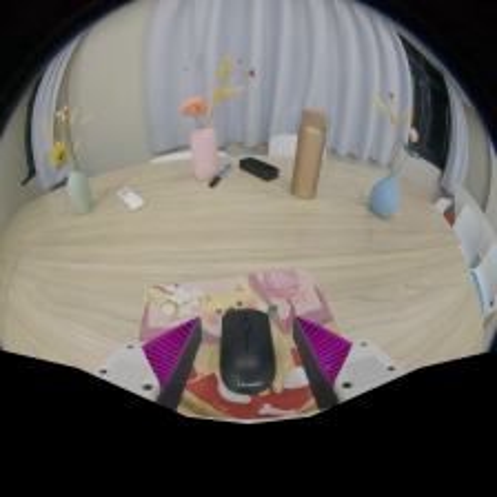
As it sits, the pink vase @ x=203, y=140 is one hundred thirty-eight millimetres tall.
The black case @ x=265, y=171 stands thirty-one millimetres high.
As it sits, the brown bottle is two hundred seven millimetres tall.
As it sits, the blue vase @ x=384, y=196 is one hundred fifteen millimetres tall.
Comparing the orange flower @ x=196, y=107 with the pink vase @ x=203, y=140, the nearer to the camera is the orange flower.
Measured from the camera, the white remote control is four hundred forty-five millimetres away.
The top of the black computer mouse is forty-one millimetres above the tabletop.
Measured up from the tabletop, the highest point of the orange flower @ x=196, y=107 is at two hundred thirty millimetres.
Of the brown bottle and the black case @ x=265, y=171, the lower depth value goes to the brown bottle.
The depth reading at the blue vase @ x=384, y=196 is three hundred seventy-two millimetres.
